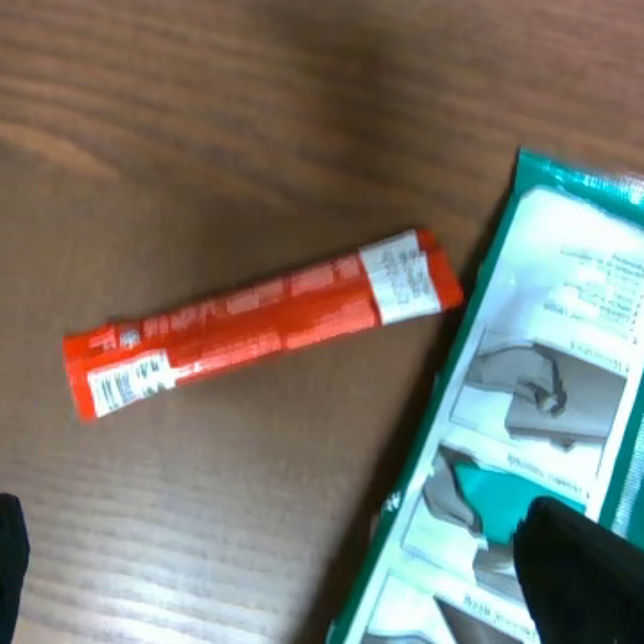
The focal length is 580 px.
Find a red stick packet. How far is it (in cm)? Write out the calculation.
Location: (389, 285)
Opposite edges: (70, 381), (447, 263)
Size in pixels = √((447 - 70)² + (381 - 263)²) = 395 px
Real size ≈ 15.6 cm
Distance from the camera = focal length · real size / size in pixels = 580 · 15.6 / 395 = 22.9 cm
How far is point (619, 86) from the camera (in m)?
0.250
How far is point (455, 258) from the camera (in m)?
0.241
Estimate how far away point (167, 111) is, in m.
0.244
